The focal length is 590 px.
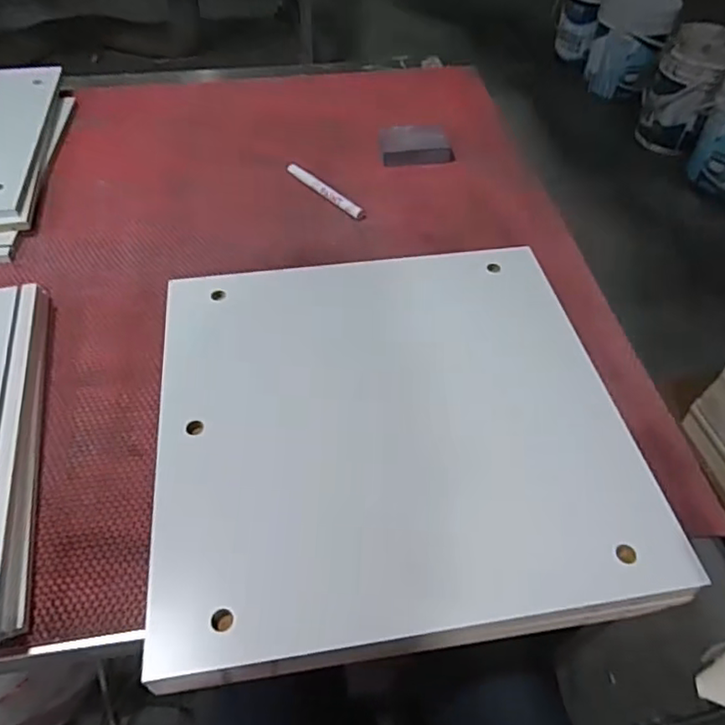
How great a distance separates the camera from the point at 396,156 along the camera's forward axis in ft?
2.751

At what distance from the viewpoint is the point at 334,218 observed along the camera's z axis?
0.755 meters

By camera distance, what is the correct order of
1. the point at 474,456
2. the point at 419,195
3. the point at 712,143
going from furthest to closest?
the point at 712,143 → the point at 419,195 → the point at 474,456

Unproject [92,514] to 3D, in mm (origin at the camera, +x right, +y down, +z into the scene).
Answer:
(-232, 130, 503)

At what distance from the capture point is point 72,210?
2.490ft

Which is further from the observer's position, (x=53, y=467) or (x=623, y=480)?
(x=53, y=467)

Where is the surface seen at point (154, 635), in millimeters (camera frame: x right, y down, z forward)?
(-136, 178, 383)

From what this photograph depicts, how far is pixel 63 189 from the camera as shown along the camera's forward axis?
31.05 inches

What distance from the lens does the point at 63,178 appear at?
31.73 inches

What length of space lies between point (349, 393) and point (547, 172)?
4.937 feet

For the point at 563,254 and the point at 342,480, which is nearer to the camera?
the point at 342,480

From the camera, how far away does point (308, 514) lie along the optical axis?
48.6 cm

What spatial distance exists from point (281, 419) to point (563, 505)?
0.814 feet

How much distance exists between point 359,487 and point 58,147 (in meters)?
0.702

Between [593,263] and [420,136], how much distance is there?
0.931 meters

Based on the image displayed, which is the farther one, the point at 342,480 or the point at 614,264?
the point at 614,264

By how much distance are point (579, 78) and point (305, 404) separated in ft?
7.985

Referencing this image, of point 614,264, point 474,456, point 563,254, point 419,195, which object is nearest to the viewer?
point 474,456

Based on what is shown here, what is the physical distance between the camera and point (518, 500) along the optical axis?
19.34 inches

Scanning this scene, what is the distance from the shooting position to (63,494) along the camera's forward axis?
0.511m

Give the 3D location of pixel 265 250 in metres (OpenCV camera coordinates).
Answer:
(-0.117, -0.135, 0.710)

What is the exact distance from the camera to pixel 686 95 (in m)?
1.861

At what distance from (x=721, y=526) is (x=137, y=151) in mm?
861
